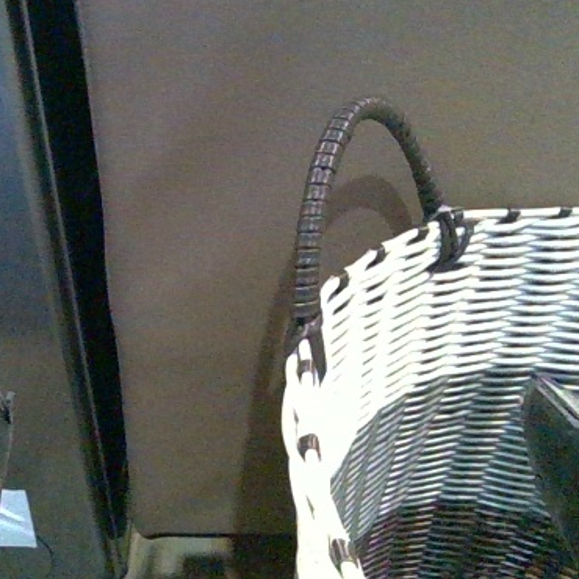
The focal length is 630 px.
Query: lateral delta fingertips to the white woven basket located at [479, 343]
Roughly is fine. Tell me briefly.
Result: My estimate is 6 inches to the right.
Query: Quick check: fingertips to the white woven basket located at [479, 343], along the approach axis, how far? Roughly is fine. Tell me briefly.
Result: Approx. 7 inches.
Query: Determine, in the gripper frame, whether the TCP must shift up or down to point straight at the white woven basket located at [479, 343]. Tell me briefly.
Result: It's down in the gripper's frame.
